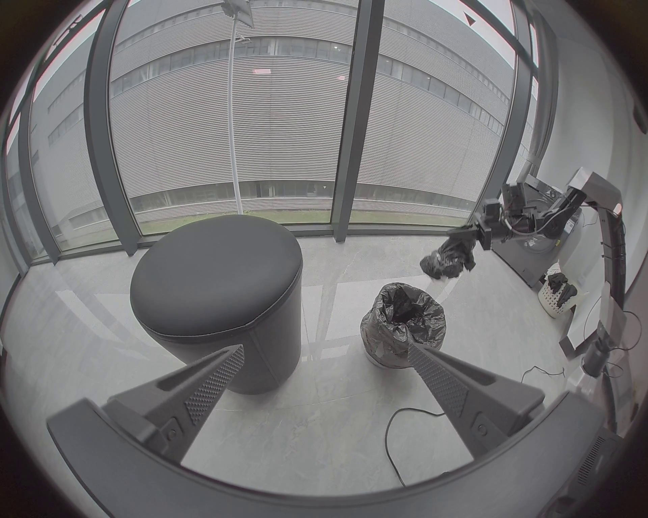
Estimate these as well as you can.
The point at <394, 374> nearer to the lens than the point at <448, 139>? -> Yes.
What depth would a depth sensor at the camera report for the point at <410, 258>? -> 107.7 cm.
How far from the camera would you say the point at <403, 279> is? -> 92.6 cm.
Which is further into the scene, the point at <312, 357> or the point at <249, 142>? -> The point at <249, 142>.
